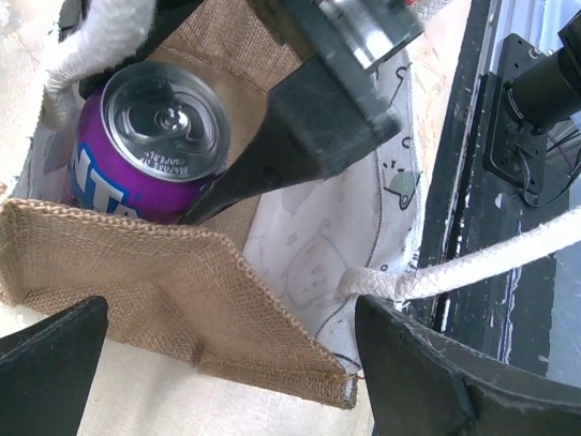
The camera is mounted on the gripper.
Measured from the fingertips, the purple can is 7.2 cm away.
